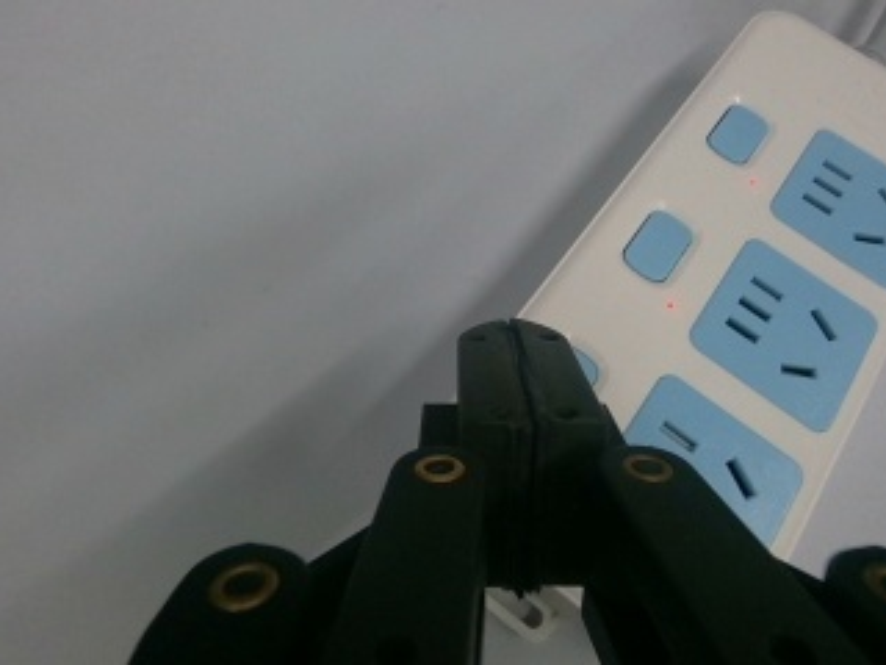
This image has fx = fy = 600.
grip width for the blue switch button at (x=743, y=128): 0.4 inches
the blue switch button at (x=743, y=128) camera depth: 5.9 inches
